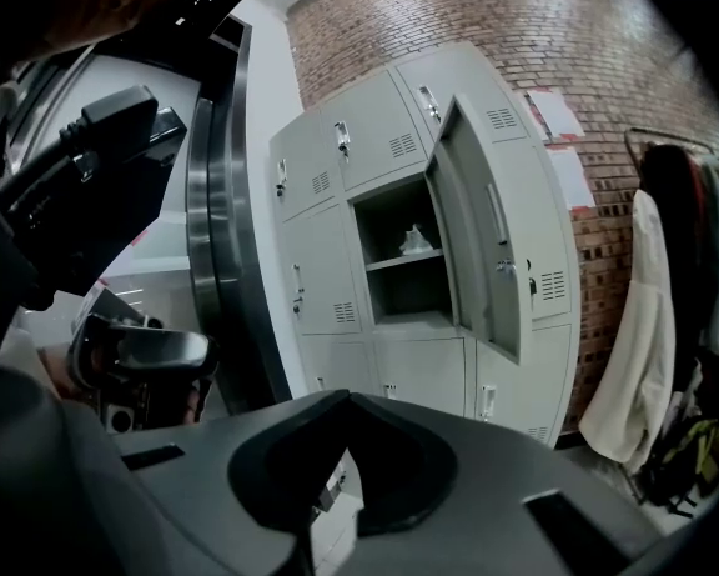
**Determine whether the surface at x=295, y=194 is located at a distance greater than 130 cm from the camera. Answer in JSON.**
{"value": false}

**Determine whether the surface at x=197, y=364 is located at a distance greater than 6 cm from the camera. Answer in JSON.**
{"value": true}

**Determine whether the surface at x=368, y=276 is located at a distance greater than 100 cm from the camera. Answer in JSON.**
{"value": false}

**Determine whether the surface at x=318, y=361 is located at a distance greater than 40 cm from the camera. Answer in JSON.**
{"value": true}

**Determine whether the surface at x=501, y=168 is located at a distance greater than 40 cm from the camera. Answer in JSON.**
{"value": false}

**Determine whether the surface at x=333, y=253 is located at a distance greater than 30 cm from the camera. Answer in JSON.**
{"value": true}

